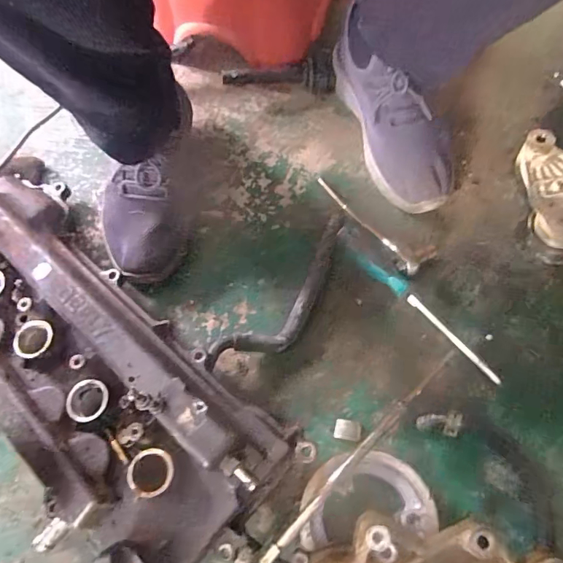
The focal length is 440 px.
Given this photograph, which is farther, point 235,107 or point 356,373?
point 235,107

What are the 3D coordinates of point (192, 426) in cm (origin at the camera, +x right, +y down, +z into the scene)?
(-7.0, 11.3, 34.0)

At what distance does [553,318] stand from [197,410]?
1.274 ft

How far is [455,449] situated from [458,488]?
1.42 inches

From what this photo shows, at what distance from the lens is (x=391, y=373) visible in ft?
1.51

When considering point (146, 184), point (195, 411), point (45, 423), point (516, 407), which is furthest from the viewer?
point (146, 184)

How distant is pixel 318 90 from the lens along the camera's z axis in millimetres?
584

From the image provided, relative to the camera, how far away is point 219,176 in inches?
22.93

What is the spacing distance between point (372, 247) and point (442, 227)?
92mm

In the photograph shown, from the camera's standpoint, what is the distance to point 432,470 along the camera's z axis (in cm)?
42.7

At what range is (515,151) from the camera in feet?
1.83

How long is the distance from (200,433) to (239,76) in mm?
450

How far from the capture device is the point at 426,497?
38.7 centimetres

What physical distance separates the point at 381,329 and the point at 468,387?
0.11m

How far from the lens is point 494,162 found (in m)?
0.56

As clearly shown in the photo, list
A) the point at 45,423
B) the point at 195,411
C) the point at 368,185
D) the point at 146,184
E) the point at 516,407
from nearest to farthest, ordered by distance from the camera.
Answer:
the point at 195,411 → the point at 45,423 → the point at 516,407 → the point at 146,184 → the point at 368,185

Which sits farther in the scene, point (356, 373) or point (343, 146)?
point (343, 146)

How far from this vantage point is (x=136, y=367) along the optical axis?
36.8 cm

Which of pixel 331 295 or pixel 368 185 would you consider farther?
pixel 368 185

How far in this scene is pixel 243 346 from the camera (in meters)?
0.46

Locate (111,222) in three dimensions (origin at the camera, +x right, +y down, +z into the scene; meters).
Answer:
(-0.193, -0.067, 0.507)

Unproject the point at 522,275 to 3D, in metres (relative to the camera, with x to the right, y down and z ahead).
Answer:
(0.269, -0.007, 0.495)

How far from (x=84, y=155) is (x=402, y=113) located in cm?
40.4
